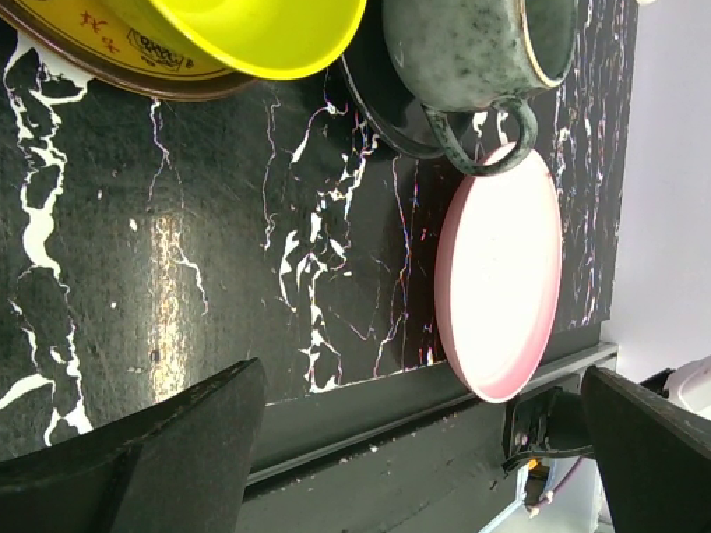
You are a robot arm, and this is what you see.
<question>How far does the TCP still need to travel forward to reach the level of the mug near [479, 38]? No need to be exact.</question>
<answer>175 millimeters</answer>
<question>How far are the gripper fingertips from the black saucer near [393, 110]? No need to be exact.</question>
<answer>199 millimeters</answer>
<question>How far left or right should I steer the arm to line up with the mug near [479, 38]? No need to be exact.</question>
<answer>22 millimeters right</answer>
